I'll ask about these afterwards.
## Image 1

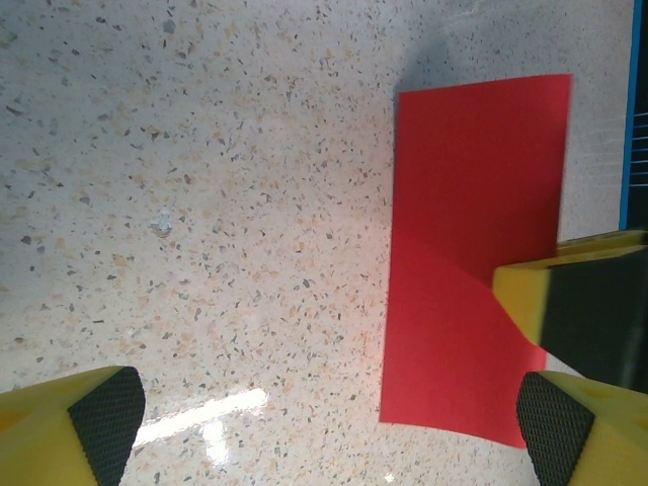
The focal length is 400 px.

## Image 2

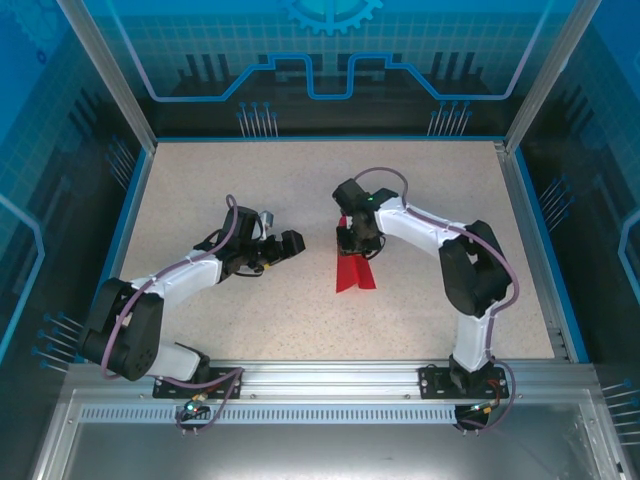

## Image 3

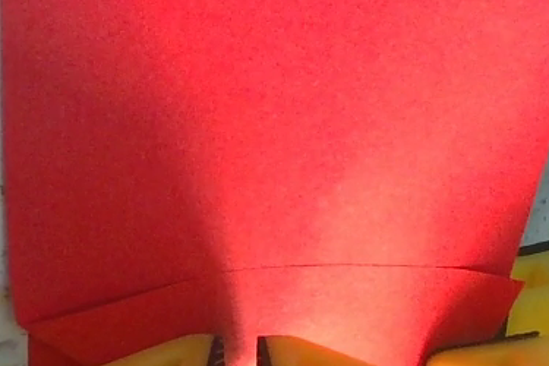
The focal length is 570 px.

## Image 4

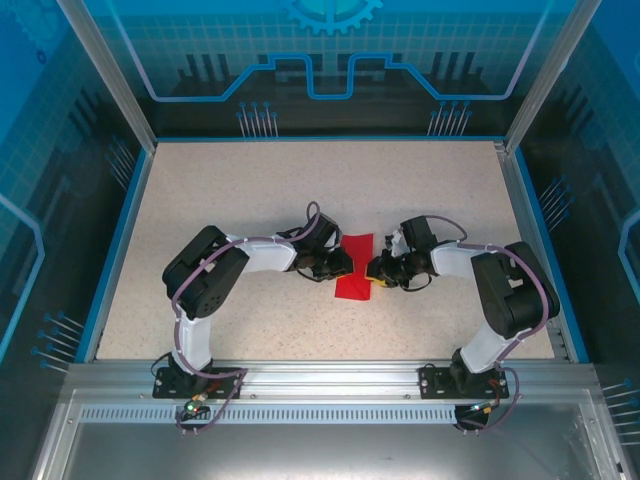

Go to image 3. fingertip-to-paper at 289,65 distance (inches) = 2
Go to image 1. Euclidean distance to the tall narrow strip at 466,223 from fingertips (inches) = 6
